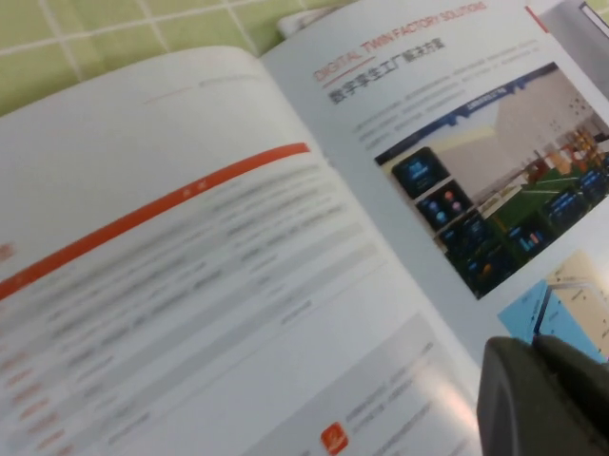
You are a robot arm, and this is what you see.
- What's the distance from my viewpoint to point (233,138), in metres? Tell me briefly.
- Point (233,138) sits 0.296m from the camera.
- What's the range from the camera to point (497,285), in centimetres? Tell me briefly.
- From the viewpoint of this photo, point (497,285) is 29.8cm away.
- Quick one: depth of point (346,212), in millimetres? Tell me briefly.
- The distance between the lens and point (346,212) is 298mm.
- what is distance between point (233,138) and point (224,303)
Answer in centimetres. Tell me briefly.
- Point (224,303) lies at a distance from point (233,138) of about 9.2cm.
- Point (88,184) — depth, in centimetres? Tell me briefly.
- Point (88,184) lies at roughly 26.0cm from the camera.
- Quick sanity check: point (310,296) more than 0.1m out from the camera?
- Yes.
